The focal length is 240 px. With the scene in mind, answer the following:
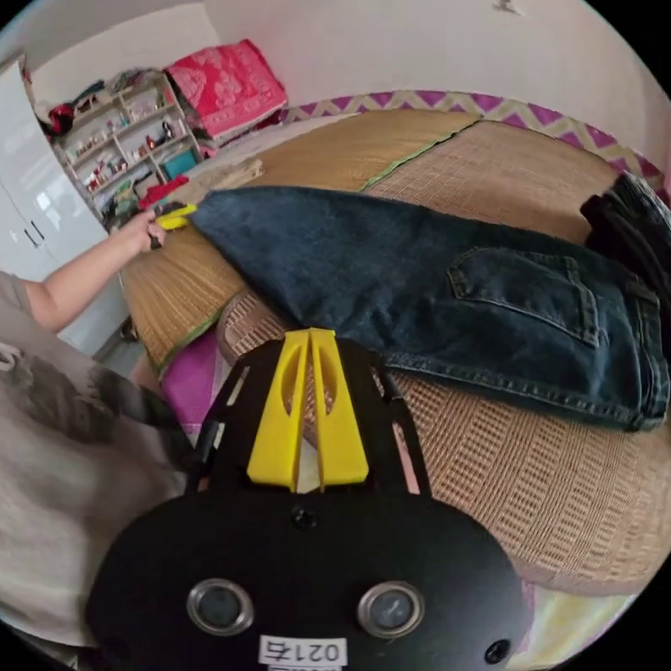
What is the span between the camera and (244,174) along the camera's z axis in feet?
2.362

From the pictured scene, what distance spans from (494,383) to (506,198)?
1.455ft

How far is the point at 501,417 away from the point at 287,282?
292 millimetres

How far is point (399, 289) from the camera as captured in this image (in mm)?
279

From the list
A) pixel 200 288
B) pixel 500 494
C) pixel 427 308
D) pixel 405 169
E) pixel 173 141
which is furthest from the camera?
pixel 173 141

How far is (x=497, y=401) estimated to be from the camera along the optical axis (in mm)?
206

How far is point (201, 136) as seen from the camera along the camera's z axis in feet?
5.206

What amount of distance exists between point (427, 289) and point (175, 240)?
0.639 meters

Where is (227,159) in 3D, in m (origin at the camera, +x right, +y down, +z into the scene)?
(-0.733, -1.236, 1.328)

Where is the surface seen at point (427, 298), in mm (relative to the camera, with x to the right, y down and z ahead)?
(103, -41, 260)

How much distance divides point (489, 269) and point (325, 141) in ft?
3.454

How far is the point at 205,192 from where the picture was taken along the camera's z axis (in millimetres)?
687

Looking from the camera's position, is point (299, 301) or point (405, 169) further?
point (405, 169)

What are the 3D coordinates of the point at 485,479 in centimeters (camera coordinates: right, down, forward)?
(13.5, 12.6, 17.0)

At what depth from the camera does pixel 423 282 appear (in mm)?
279

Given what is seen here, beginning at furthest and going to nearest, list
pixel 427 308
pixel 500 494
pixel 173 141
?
pixel 173 141
pixel 427 308
pixel 500 494

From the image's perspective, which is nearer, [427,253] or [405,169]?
[427,253]

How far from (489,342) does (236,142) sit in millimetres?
2607

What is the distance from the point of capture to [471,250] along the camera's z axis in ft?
0.978

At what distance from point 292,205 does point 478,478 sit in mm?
539

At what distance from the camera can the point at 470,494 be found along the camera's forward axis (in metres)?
0.166

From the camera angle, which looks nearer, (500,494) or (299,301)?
(500,494)

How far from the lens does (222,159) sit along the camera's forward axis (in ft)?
4.656
